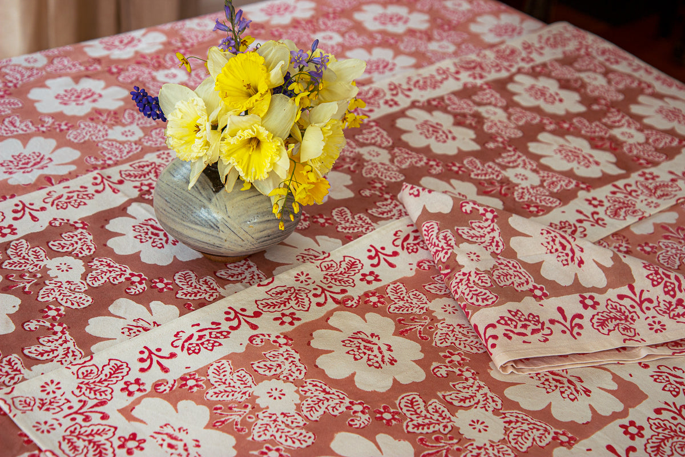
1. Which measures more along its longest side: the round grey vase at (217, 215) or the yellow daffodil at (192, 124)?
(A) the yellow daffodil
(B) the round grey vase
B
